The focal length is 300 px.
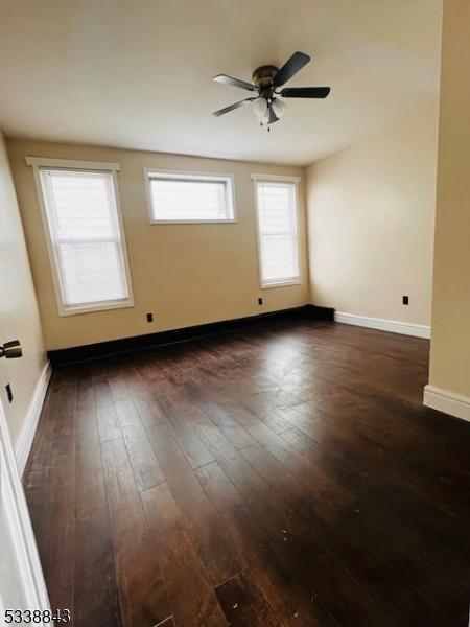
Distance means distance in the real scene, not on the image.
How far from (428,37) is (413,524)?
3.05m

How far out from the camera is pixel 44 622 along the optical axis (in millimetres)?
705

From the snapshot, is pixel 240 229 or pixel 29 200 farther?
pixel 240 229

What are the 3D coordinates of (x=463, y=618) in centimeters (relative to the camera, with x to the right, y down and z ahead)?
(69, 92, 90)

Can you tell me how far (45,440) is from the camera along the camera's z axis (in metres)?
2.09

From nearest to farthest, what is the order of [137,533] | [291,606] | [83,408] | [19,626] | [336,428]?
[19,626], [291,606], [137,533], [336,428], [83,408]

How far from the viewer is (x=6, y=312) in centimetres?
206

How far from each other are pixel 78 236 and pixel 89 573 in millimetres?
3510

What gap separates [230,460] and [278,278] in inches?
153

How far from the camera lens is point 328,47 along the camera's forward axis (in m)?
2.17

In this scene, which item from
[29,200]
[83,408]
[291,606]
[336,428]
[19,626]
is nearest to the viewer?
[19,626]

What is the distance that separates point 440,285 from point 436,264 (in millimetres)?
140

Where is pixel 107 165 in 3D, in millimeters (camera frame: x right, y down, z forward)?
(-1605, -1853, 3730)

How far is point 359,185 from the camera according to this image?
4.26 meters

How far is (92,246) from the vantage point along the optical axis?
149 inches

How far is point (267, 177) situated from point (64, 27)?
11.3 ft

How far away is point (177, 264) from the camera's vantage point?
4.30 metres

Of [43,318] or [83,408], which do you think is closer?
[83,408]

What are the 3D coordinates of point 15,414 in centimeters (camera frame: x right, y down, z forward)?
(-137, 63, 186)

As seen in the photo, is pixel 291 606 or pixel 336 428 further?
pixel 336 428

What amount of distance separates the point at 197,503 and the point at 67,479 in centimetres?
81

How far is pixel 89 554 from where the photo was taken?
1217mm

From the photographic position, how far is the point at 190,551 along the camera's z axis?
3.93 feet
